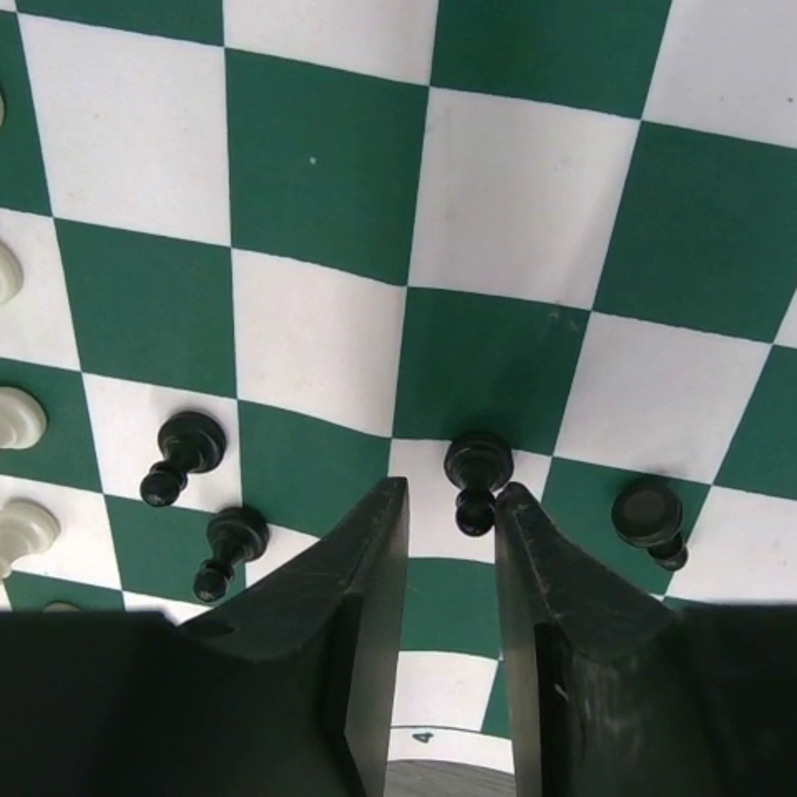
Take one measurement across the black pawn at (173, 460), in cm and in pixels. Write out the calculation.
Actual size ≈ 2.3 cm
Opposite edges: (142, 492), (213, 421)
Size in the image = √((213 − 142)² + (492 − 421)²) = 100 px
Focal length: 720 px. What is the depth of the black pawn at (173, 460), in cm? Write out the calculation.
Distance = focal length × actual size / size in the image = 720 × 2.3 / 100 = 16.6 cm
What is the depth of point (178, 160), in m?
0.136
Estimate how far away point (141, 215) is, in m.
0.142
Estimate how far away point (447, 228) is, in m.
0.137
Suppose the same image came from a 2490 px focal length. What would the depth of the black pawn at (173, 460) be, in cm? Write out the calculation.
Distance = focal length × actual size / size in the image = 2490 × 2.3 / 100 = 57.3 cm
